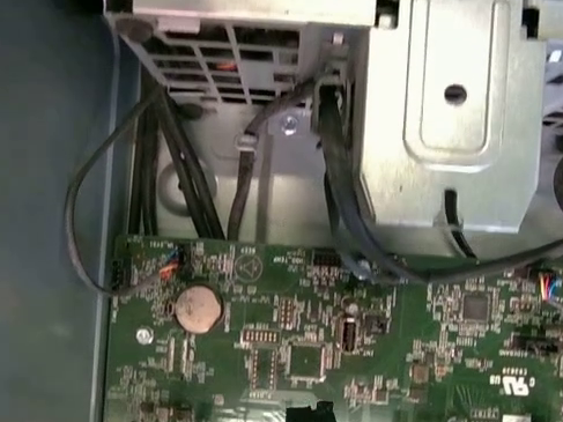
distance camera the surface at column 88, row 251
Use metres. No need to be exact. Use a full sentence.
Looking through the camera, the surface at column 88, row 251 is about 0.18 m away.

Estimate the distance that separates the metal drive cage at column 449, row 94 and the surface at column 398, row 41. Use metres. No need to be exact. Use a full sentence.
The metal drive cage at column 449, row 94 and the surface at column 398, row 41 sit about 0.02 m from each other.

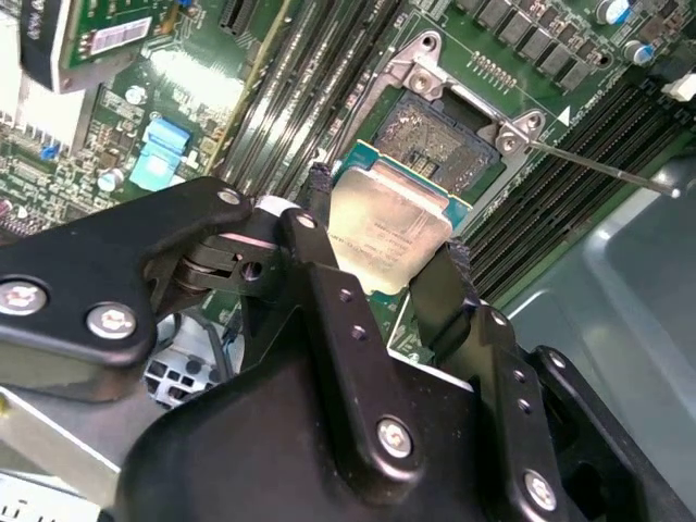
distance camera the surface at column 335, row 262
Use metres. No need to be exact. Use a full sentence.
Looking through the camera, the surface at column 335, row 262 is about 0.10 m away.

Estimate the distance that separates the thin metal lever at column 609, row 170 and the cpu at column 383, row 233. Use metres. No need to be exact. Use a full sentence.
The thin metal lever at column 609, row 170 and the cpu at column 383, row 233 sit about 0.08 m from each other.

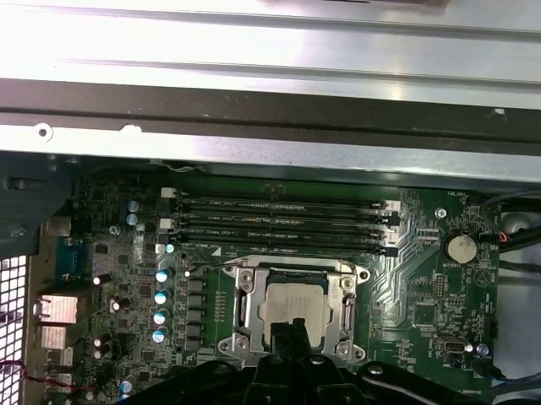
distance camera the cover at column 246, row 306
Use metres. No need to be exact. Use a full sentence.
Looking through the camera, the cover at column 246, row 306 is about 0.23 m away.

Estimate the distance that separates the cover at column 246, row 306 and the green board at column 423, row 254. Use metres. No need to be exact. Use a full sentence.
The cover at column 246, row 306 and the green board at column 423, row 254 sit about 0.13 m from each other.

